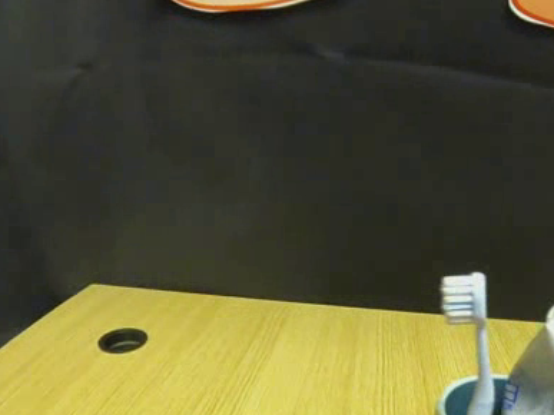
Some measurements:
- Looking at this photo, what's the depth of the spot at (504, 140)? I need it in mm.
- Roughly 448 millimeters.
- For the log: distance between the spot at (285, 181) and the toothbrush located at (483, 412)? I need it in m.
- roughly 0.383 meters
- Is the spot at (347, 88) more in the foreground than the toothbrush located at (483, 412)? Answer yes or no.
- No.
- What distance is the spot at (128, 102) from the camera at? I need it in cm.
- About 54.4 centimeters.
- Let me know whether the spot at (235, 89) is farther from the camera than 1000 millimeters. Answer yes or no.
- No.
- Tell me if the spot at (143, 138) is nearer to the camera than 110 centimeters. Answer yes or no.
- Yes.
